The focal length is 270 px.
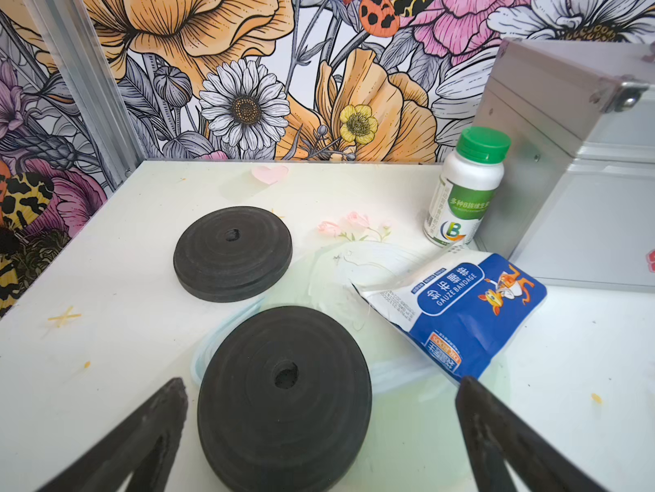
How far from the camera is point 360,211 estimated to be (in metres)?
0.34

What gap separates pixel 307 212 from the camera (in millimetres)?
329

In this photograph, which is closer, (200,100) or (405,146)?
(200,100)

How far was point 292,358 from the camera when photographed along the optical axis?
0.619 ft

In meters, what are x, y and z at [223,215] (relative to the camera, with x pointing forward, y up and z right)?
(0.294, 0.031, -0.111)

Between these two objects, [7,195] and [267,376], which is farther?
[7,195]

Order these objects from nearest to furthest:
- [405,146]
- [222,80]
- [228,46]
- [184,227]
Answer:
[184,227]
[228,46]
[222,80]
[405,146]

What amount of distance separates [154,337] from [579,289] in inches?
14.85

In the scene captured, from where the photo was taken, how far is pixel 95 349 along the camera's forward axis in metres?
0.21

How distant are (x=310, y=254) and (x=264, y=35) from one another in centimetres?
26.1

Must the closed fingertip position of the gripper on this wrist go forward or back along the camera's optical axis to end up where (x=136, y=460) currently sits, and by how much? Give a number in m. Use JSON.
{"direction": "back", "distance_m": 0.025}

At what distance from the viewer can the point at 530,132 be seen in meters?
0.22

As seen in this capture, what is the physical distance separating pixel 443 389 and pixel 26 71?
0.47 m

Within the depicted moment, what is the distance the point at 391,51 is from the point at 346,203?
0.640 ft

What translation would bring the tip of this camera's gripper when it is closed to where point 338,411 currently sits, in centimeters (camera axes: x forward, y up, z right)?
(7.1, -4.5, 0.7)

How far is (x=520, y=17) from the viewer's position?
329 millimetres

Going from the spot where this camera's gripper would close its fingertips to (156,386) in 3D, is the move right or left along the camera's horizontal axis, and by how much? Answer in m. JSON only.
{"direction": "left", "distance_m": 0.119}

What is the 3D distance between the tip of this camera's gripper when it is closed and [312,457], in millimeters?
82

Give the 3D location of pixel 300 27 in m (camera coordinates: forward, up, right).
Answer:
(0.329, 0.249, -0.033)

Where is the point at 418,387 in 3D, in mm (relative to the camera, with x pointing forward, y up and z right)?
(199, -93, 64)

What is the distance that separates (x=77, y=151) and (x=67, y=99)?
5.6 centimetres

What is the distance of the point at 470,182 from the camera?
0.24 m

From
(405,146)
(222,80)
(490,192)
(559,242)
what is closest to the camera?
(559,242)

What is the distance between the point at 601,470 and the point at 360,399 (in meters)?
0.15

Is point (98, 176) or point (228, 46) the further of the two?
point (98, 176)

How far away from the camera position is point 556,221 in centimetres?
20.9

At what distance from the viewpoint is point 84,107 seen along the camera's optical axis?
1.106 ft
